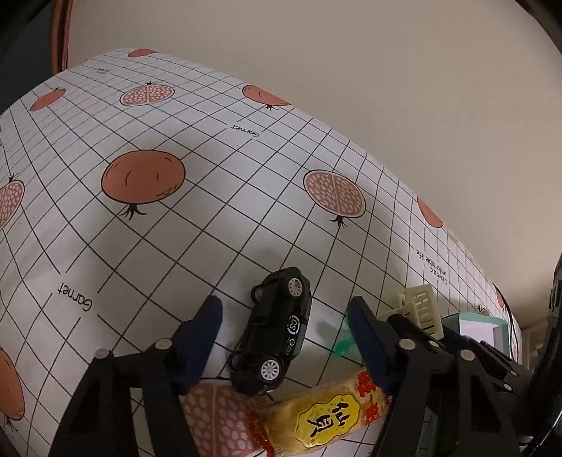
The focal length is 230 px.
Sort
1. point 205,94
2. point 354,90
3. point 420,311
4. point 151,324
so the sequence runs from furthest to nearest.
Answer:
1. point 354,90
2. point 205,94
3. point 420,311
4. point 151,324

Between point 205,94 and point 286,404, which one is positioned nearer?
point 286,404

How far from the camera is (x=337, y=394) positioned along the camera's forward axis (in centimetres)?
9.4

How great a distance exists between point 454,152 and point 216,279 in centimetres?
36.0

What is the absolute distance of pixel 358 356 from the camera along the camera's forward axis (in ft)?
0.45

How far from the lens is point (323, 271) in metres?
0.16

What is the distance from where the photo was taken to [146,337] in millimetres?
99

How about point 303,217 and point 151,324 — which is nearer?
point 151,324

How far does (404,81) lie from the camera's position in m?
0.23

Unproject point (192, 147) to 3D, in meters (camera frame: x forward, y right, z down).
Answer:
(0.183, -0.079, -0.073)

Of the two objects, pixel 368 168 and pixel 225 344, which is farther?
pixel 368 168

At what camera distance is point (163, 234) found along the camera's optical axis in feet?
0.44

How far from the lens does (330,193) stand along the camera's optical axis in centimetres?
21.4

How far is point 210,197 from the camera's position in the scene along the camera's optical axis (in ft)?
0.53

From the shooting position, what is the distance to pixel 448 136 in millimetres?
246

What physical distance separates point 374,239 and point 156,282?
7.36 inches

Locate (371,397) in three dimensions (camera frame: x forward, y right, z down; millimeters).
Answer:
(98, 54, 99)

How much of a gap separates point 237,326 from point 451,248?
315 mm

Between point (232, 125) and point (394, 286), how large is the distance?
22.8 cm

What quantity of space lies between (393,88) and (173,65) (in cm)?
33.6

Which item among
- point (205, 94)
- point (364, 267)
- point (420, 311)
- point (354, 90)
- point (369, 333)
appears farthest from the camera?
point (354, 90)

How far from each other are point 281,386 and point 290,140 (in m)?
0.23

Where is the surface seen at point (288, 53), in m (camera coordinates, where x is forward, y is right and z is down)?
(0.261, 0.011, -0.262)
